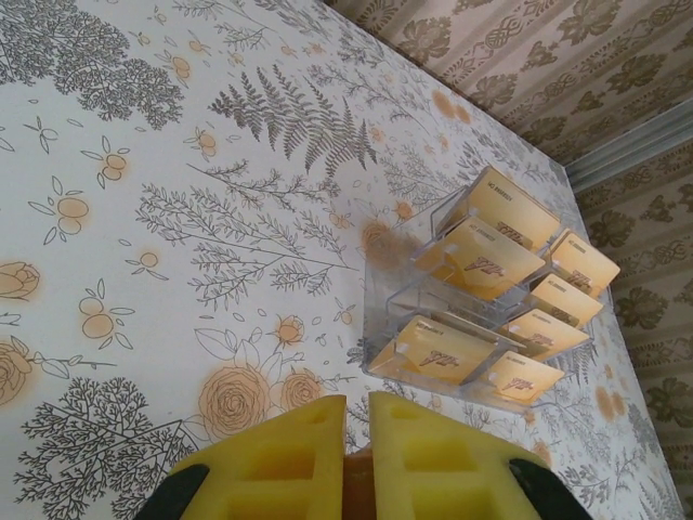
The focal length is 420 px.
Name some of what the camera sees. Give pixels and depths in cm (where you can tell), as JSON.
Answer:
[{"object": "clear tiered rack", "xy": [386, 314]}, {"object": "credit cards", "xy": [483, 260], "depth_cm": 29.0}]

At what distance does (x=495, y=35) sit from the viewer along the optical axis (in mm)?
501

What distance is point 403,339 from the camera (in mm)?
276

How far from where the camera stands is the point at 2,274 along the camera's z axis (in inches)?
7.10

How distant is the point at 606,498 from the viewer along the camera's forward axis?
0.423 m

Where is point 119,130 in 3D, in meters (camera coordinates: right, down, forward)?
(-0.131, -0.074, 0.238)

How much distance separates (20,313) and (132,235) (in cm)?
6.2

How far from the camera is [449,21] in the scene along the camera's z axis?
479 mm

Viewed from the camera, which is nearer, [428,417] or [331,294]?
[428,417]

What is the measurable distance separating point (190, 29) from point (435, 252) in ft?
0.775

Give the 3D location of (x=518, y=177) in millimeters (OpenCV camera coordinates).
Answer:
(235, -117, 588)

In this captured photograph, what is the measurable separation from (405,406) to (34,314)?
0.179m

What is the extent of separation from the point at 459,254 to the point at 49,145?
242 millimetres

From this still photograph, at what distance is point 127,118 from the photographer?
24.4cm

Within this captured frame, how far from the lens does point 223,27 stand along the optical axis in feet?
1.061

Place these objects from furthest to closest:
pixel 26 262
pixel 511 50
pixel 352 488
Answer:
pixel 511 50 → pixel 26 262 → pixel 352 488

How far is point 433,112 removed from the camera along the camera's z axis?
0.496m

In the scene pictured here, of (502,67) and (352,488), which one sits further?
(502,67)
